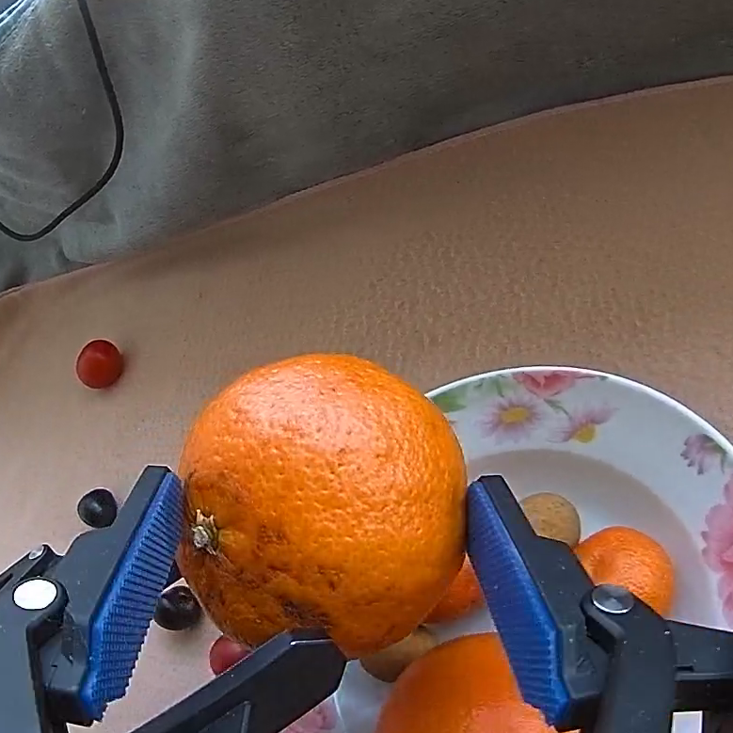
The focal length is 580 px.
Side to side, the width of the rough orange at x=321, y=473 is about 57 mm.
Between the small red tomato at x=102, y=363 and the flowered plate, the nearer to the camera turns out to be the flowered plate.
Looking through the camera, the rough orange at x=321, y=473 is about 105 mm away.
